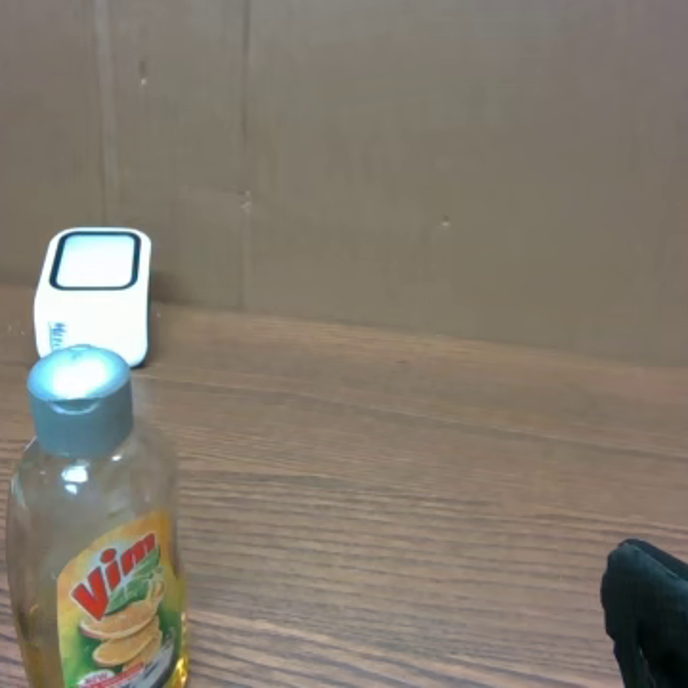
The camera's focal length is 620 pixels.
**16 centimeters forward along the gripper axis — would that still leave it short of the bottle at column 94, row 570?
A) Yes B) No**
B

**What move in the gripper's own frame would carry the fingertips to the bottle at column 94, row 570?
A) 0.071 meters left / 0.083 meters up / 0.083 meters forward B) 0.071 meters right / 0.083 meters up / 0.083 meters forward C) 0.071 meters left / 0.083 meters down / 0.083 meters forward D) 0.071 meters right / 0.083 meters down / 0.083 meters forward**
C

